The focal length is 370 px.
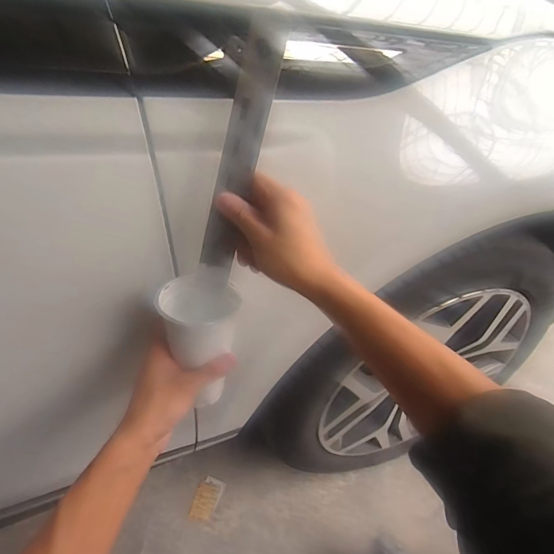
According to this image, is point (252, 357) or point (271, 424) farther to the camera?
point (271, 424)

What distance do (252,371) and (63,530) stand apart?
11.36 inches

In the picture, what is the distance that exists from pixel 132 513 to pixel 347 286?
3.031ft

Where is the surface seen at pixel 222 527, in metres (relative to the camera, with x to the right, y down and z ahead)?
(-0.130, 0.597, 0.877)

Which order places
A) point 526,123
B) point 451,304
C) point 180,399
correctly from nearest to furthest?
point 180,399, point 451,304, point 526,123

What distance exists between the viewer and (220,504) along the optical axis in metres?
0.916

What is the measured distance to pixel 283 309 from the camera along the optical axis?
0.486 metres

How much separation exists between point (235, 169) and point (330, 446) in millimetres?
731

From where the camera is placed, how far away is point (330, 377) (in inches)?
26.32

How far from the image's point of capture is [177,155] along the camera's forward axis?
0.344m

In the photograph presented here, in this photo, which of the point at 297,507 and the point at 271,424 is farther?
the point at 297,507

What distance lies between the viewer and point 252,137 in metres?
0.314

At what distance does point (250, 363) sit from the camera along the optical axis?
532 mm

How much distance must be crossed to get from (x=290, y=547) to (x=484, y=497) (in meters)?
0.813

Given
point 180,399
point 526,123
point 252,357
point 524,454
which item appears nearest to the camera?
point 524,454

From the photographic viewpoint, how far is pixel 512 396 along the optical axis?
250mm

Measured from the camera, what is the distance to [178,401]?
0.350m

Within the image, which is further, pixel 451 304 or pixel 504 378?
pixel 504 378

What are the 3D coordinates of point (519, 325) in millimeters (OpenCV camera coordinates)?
(536, 107, 814)

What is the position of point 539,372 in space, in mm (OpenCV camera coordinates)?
(890, 325, 1249)

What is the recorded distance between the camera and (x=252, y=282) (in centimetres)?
45.3

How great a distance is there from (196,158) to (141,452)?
10.82 inches

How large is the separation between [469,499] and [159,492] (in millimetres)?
895
